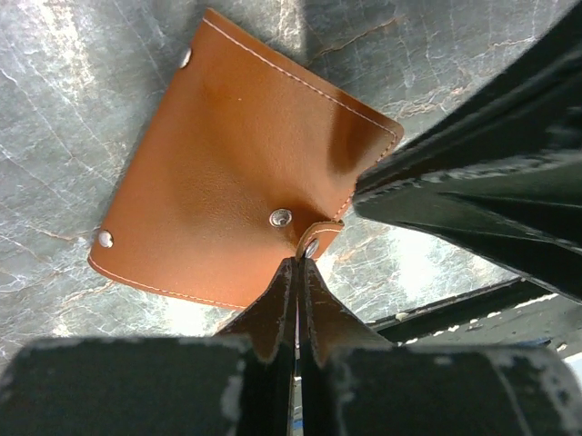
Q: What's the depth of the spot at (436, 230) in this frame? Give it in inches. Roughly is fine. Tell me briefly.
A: 5 inches from the camera.
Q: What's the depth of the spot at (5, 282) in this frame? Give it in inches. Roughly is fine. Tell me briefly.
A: 6 inches from the camera.
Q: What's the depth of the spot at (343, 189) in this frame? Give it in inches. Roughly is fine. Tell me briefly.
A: 6 inches from the camera.
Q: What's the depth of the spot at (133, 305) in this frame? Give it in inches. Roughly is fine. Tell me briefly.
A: 7 inches from the camera.
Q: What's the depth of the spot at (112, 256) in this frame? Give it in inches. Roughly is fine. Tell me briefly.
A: 6 inches from the camera.
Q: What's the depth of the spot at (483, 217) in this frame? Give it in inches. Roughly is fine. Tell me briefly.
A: 4 inches from the camera.
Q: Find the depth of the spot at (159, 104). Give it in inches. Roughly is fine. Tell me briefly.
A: 5 inches.
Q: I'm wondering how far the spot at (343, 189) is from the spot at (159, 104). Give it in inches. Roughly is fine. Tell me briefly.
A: 3 inches or so.
